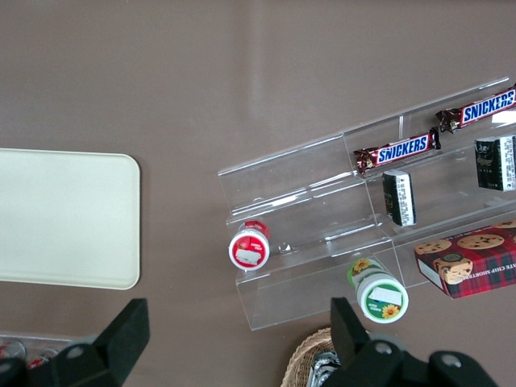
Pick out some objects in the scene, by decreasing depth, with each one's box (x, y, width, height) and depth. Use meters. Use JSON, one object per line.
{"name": "wicker basket", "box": [281, 327, 53, 60], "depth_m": 0.605}
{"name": "clear plastic organizer", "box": [218, 78, 298, 252], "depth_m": 0.586}
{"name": "green lidded jar", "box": [347, 258, 62, 65], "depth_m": 0.344}

